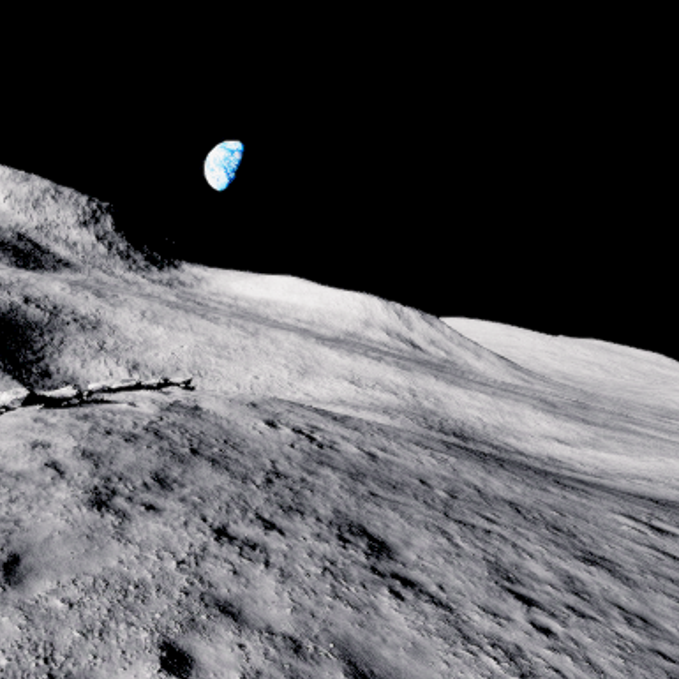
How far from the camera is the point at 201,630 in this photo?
5584mm

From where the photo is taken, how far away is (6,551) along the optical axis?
618 centimetres

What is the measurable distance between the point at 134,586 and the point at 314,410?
18.9 m

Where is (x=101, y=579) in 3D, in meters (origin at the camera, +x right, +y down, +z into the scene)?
(-2.80, 2.85, 6.09)

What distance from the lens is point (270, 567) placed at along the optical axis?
7521 millimetres

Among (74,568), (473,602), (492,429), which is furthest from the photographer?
(492,429)

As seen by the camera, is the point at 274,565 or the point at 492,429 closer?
the point at 274,565

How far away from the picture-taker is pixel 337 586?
24.4 feet

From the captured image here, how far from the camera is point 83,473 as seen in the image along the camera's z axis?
370 inches

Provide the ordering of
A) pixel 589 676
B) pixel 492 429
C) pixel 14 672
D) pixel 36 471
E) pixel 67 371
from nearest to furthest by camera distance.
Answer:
pixel 14 672 < pixel 589 676 < pixel 36 471 < pixel 67 371 < pixel 492 429

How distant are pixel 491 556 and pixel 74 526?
284 inches

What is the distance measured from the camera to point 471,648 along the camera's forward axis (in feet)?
21.9

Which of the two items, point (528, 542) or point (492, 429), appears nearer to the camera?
point (528, 542)

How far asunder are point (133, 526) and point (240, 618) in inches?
102

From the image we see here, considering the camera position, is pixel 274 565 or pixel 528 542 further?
pixel 528 542

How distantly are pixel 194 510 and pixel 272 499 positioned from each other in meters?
1.88

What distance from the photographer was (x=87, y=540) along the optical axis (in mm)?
6959

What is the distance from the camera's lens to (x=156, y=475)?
10236mm

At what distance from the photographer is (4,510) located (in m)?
7.23

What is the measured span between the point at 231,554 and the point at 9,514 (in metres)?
3.12

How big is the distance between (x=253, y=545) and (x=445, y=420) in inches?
2789

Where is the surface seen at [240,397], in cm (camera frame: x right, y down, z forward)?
(-417, 260, 2301)

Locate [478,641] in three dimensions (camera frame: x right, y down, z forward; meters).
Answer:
(1.75, 3.87, 6.90)
